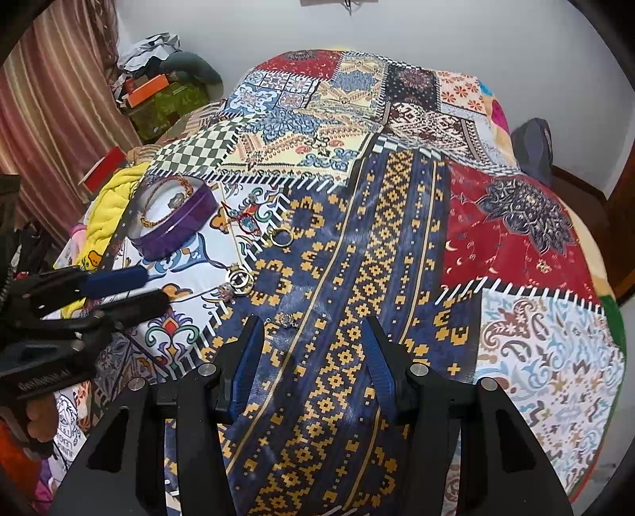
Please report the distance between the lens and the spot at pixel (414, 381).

I'd say 69 mm.

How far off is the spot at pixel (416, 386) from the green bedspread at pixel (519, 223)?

This image doesn't seem to have a green bedspread in it.

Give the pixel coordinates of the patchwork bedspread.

(357, 246)

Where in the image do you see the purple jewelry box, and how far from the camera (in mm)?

(175, 222), 206 mm

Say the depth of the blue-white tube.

This photo doesn't show any blue-white tube.

